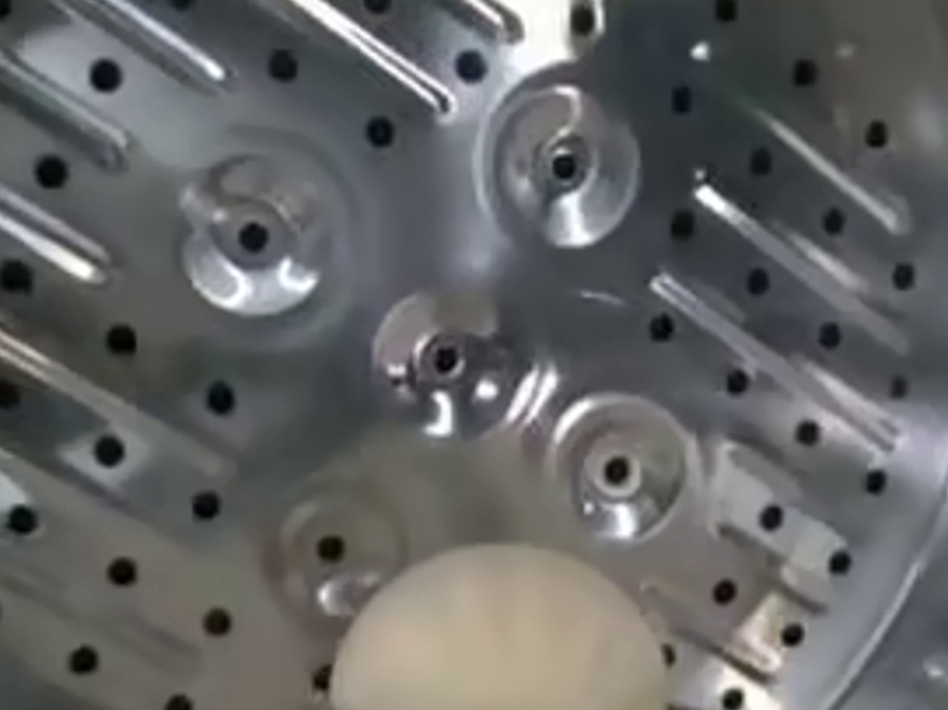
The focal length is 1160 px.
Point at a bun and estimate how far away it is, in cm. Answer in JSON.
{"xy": [505, 697], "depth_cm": 22.1}
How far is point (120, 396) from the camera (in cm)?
25.0
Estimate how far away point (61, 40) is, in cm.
23.2
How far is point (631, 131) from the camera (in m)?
0.261
